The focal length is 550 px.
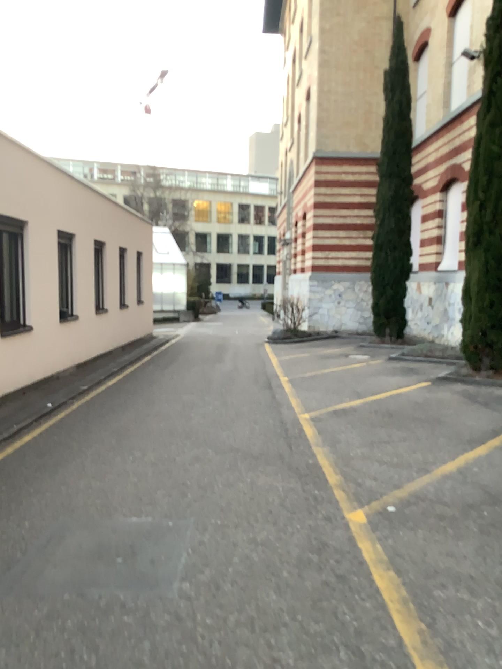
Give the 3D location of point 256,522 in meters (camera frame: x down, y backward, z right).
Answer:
(1.39, -3.88, 0.04)

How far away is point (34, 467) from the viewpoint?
4859 millimetres

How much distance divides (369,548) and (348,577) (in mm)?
388

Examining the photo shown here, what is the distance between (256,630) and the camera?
2.68m

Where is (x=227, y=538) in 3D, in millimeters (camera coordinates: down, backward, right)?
(1406, -3645, -150)

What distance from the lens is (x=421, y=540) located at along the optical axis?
3561mm

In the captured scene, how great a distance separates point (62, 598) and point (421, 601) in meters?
1.90

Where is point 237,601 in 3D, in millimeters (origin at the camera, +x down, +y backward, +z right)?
(1456, -2912, -64)

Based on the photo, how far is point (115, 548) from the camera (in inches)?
137

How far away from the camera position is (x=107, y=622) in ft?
8.90

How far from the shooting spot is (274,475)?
187 inches

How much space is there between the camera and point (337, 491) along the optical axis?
436 cm

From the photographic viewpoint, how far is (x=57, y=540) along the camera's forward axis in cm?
360

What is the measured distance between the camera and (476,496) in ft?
13.9
